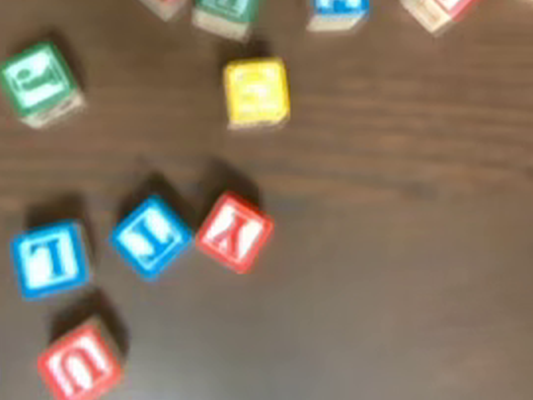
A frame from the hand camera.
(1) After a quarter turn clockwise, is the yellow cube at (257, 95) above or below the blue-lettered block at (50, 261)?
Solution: Below.
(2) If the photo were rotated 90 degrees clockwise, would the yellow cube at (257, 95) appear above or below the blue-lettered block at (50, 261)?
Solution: Below.
